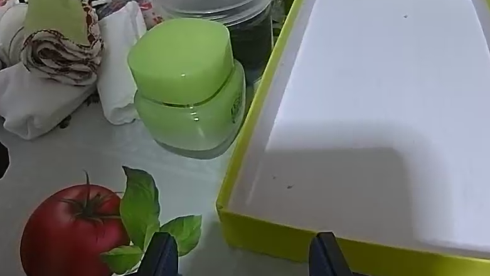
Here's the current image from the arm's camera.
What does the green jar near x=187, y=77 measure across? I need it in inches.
2.2 inches
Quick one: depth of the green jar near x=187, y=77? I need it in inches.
6.6 inches
